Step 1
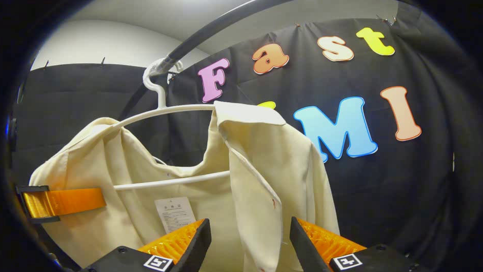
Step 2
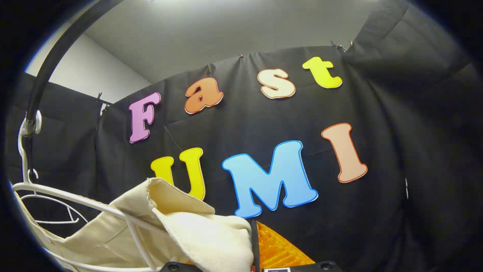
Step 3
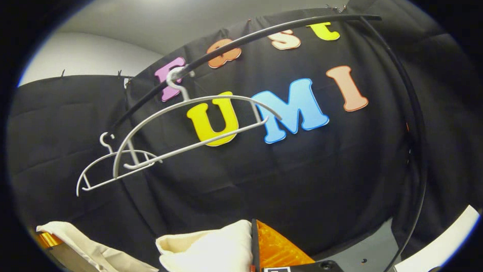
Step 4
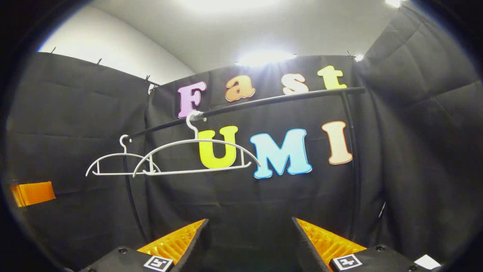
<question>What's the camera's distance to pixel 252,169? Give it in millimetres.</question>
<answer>970 mm</answer>
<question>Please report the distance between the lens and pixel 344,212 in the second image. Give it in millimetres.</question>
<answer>539 mm</answer>
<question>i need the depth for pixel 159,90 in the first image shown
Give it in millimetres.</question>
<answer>184 mm</answer>
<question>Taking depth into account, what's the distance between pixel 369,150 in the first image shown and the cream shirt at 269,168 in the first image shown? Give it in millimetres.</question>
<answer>661 mm</answer>
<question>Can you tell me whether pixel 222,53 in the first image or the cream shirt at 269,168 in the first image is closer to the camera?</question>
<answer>the cream shirt at 269,168 in the first image</answer>
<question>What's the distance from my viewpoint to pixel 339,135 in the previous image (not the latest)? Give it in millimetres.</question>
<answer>762 mm</answer>
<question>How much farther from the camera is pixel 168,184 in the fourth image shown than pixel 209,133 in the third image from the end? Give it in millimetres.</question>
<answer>316 mm</answer>
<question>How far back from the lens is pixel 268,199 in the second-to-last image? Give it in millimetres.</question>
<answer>852 mm</answer>
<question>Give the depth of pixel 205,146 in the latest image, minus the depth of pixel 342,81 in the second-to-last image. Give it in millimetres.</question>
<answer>345 mm</answer>
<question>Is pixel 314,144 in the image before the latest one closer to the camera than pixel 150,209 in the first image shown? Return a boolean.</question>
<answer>false</answer>
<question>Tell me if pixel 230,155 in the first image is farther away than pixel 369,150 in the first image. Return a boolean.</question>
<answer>false</answer>
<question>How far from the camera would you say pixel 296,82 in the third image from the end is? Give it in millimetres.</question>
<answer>777 mm</answer>
